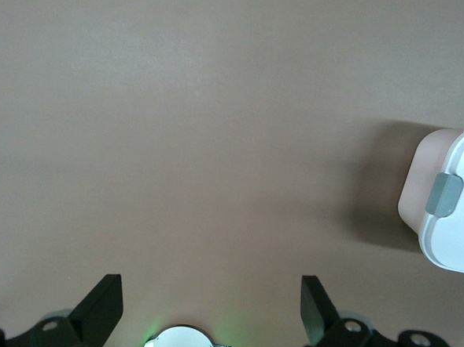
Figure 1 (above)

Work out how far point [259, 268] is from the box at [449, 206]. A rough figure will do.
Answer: about 345 mm
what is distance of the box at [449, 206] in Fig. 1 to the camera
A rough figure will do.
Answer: about 415 mm
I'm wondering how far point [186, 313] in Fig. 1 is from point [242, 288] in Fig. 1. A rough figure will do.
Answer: about 135 mm
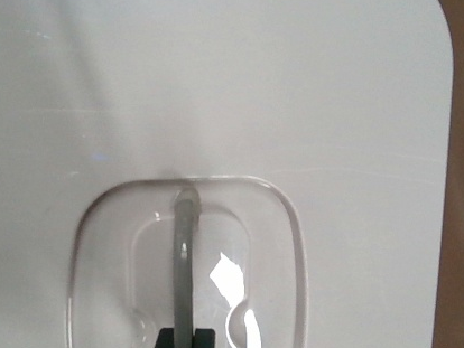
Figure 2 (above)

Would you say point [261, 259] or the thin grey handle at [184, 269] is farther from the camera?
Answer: point [261, 259]
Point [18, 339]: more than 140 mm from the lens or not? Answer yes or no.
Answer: yes
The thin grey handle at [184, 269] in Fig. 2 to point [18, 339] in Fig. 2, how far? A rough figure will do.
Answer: about 91 mm
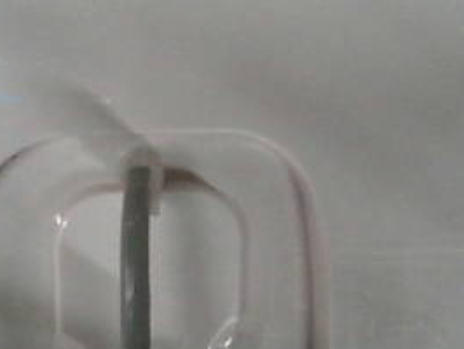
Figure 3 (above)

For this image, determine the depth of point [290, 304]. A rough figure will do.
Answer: about 218 mm
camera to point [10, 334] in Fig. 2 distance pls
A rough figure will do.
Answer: about 177 mm
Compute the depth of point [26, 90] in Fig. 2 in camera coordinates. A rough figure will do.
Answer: about 171 mm
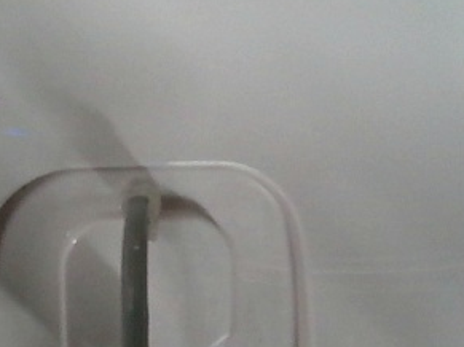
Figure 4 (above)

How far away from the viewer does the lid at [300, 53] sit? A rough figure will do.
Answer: about 192 mm
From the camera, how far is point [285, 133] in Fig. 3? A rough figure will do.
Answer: about 208 mm
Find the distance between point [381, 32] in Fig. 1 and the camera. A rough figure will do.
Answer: about 516 mm
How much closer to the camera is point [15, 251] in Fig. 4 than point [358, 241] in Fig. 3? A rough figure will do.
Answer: 34 mm
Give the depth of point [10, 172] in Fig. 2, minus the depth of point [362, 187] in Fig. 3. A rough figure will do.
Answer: -42 mm
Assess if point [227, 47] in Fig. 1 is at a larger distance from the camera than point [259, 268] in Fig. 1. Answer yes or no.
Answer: no
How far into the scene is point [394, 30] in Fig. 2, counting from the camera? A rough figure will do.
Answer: about 191 mm
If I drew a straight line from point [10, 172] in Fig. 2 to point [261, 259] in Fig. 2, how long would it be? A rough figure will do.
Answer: about 114 mm
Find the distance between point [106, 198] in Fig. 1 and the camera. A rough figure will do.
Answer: about 594 mm
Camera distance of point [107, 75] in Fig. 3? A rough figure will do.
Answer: about 195 mm
